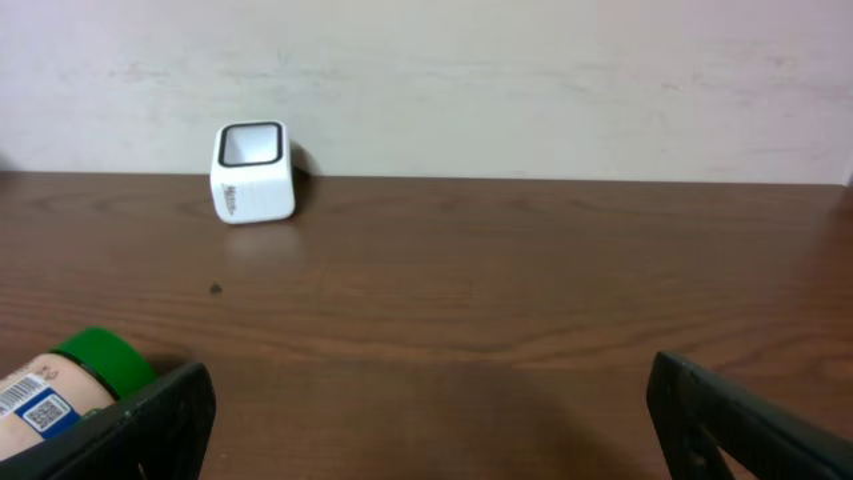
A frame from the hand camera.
Suppose a sound pulse were emitted from the camera. Which would it hit later, the green cap at 104,355 or the white barcode scanner?
Answer: the white barcode scanner
Suppose the white barcode scanner moved straight down the image without any sideways drift. Would it end up in the right half of the frame?
Answer: no
With fake shallow focus locked on the nearest part of the scene, which of the green cap at 104,355 or the white barcode scanner would look softer?
Answer: the white barcode scanner
